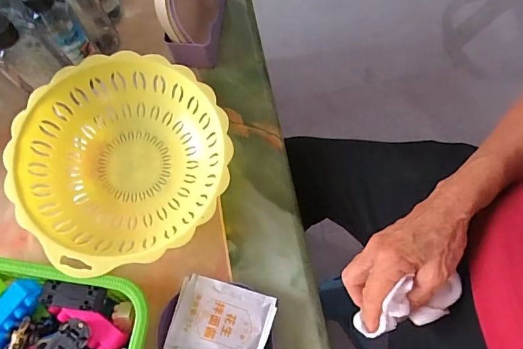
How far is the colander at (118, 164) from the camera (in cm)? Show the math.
Edge pixels: (2, 154), (233, 154)
Physical size: about 28.5 cm
Size in pixels = 233 - 2 = 231 px
Focal length: about 410 px
Distance from the camera = focal length * physical size / size in pixels = 410 * 28.5 / 231 = 50.6 cm
